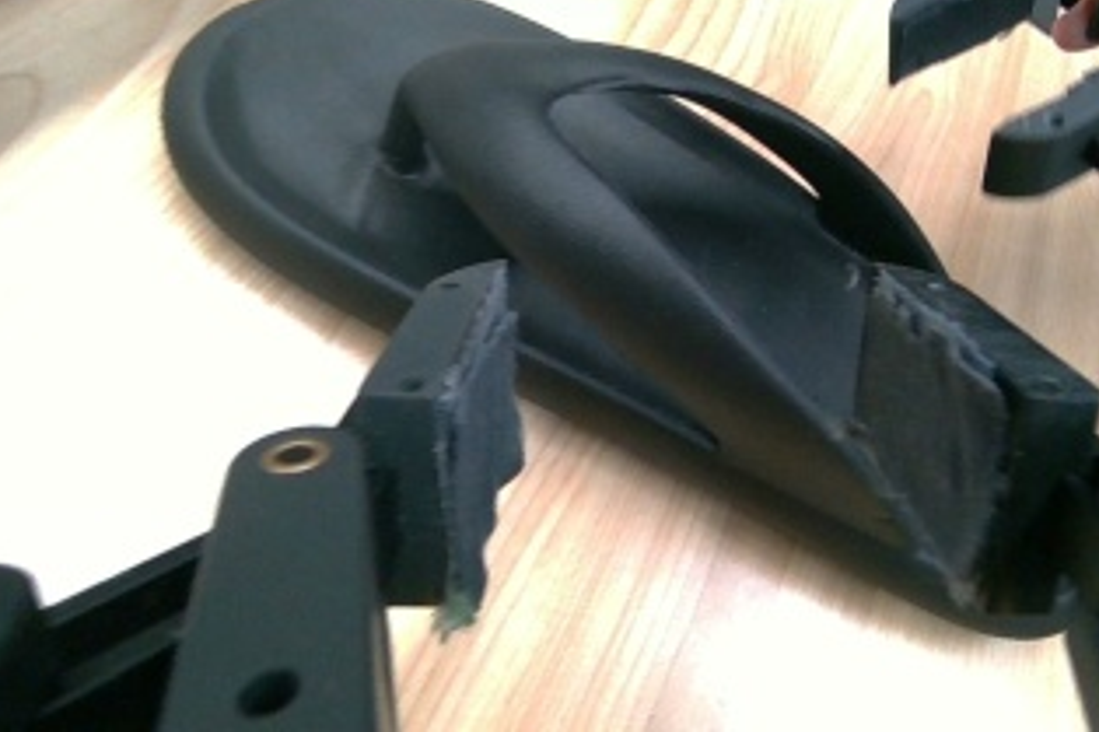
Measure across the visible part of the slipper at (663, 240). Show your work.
True size ~ 8.9 cm
Edge pixels: (588, 389), (741, 89)
Apparent size = sqrt((741 - 588)**2 + (389 - 89)**2) = 337 px
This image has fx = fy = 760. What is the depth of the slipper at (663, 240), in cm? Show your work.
Depth = focal length * true size / apparent size = 760 * 8.9 / 337 = 20.1 cm
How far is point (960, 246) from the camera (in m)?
0.296
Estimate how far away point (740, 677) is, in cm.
18.8
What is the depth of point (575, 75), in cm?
17.8
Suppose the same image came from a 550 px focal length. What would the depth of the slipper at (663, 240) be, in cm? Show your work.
Depth = focal length * true size / apparent size = 550 * 8.9 / 337 = 14.5 cm
